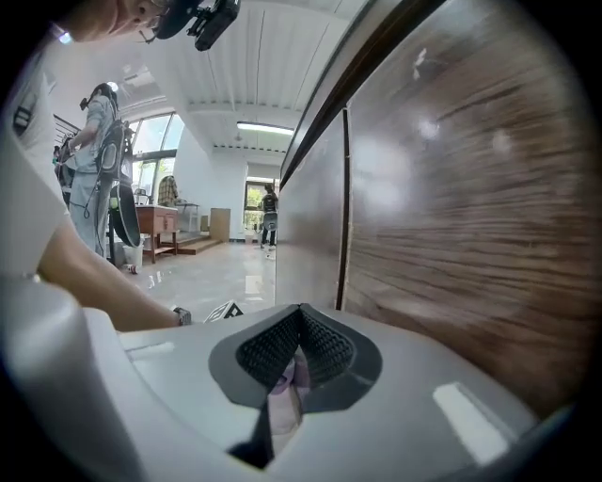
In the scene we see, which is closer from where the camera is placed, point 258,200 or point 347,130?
point 347,130

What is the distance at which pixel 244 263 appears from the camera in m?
1.980

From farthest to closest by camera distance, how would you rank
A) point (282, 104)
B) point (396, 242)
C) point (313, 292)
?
1. point (282, 104)
2. point (313, 292)
3. point (396, 242)

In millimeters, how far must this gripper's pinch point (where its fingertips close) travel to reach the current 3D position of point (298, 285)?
114

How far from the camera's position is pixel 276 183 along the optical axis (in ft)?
14.635

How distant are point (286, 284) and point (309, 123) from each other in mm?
307

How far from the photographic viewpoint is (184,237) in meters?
2.504

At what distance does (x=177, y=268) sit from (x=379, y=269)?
2073mm

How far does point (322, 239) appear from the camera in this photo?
14.3cm

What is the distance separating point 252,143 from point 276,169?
1114 mm

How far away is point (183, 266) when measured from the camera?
4.889 ft

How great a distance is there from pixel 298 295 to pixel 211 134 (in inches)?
180.04

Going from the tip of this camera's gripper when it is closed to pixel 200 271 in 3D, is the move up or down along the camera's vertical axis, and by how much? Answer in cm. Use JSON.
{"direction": "down", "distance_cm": 38.3}

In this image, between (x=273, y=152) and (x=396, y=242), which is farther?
(x=273, y=152)

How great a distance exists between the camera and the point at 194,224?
3523 millimetres

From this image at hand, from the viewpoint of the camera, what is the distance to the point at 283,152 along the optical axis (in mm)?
4152

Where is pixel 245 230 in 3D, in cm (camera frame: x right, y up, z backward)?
(-175.1, 14.2, -423.9)

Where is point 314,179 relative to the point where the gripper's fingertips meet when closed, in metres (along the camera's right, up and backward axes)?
(0.023, 0.121, -0.060)

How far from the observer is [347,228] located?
0.106 meters

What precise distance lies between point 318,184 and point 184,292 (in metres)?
1.368

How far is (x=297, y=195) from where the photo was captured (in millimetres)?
239

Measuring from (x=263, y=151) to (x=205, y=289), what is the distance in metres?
4.378

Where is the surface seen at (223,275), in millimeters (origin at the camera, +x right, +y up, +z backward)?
(-866, -452, -1431)

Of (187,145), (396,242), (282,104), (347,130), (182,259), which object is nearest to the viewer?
(396,242)

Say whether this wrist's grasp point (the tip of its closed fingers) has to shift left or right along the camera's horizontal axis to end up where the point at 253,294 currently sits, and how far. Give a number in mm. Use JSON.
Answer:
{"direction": "left", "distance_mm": 396}

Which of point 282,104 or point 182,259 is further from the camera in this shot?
point 282,104

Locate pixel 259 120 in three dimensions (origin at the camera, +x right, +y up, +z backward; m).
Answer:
(-0.949, 2.559, -2.623)
